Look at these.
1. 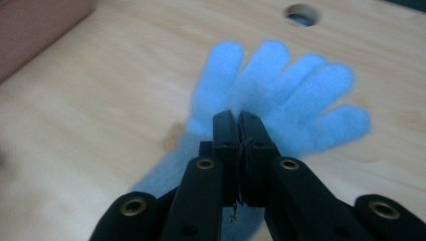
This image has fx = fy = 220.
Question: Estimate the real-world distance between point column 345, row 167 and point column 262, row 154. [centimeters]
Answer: A straight line from point column 345, row 167 to point column 262, row 154 would be 18.4 cm long.

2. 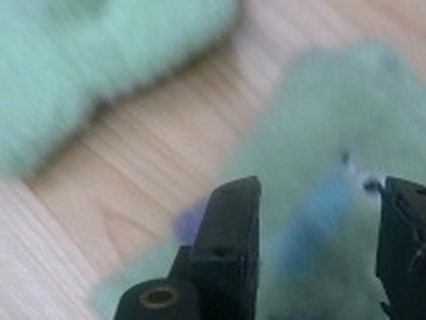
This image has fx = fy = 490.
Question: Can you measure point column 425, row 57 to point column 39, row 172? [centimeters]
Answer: As the crow flies, point column 425, row 57 to point column 39, row 172 is 12.9 cm.

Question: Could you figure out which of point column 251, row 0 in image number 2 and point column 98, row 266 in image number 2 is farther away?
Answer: Between point column 251, row 0 in image number 2 and point column 98, row 266 in image number 2, the more distant from the lens is point column 251, row 0 in image number 2.

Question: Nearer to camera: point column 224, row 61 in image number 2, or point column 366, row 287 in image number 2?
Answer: Point column 224, row 61 in image number 2 and point column 366, row 287 in image number 2 differ in depth, and the closer of them is point column 366, row 287 in image number 2.

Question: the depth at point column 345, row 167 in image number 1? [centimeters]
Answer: The estimated depth of point column 345, row 167 in image number 1 from the camera is 21.7 cm.

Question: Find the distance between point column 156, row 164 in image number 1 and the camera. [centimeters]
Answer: Point column 156, row 164 in image number 1 has a depth from the camera of 22.4 cm.

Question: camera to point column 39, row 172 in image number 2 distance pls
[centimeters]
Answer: Point column 39, row 172 in image number 2 lies at roughly 15.9 cm from the camera.

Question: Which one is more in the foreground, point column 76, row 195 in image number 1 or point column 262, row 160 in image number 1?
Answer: Between point column 76, row 195 in image number 1 and point column 262, row 160 in image number 1, the one more in the foreground is point column 262, row 160 in image number 1.

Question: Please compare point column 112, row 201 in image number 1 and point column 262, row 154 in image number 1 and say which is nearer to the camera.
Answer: Of point column 112, row 201 in image number 1 and point column 262, row 154 in image number 1, the one in front from the camera's view is point column 262, row 154 in image number 1.

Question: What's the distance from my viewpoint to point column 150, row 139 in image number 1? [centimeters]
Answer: The camera's distance to point column 150, row 139 in image number 1 comes out to 23.7 cm.

